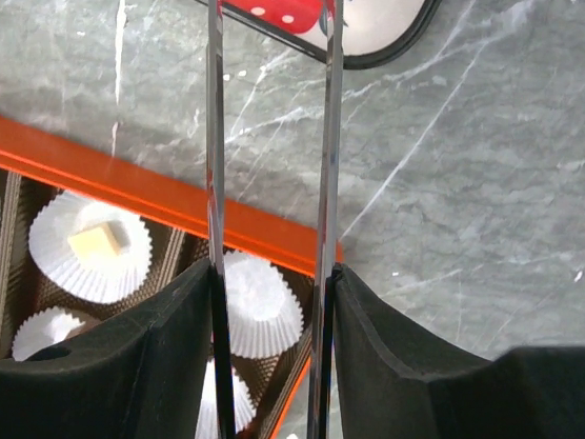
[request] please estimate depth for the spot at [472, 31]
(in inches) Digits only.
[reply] 10.6
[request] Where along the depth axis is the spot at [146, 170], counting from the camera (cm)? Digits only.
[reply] 31.2
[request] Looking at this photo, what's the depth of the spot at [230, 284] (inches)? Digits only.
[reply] 12.8
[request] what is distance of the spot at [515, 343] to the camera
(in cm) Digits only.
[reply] 35.1
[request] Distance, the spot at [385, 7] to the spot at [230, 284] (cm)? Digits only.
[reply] 20.4
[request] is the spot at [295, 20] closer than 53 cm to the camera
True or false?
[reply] true
